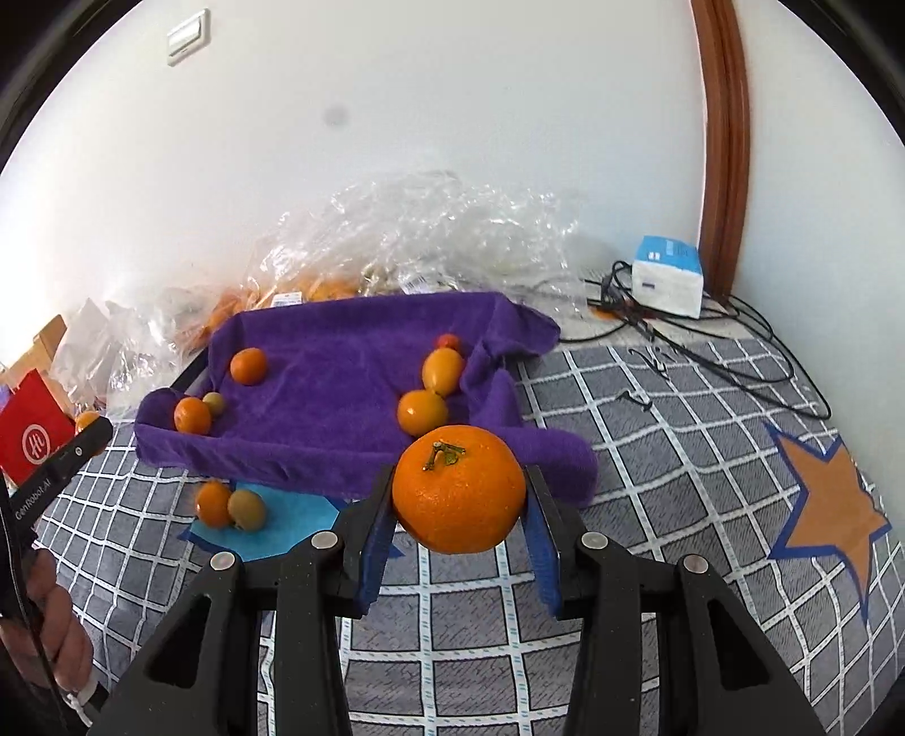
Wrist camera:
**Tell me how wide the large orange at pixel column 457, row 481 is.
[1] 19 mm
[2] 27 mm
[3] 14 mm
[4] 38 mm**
4

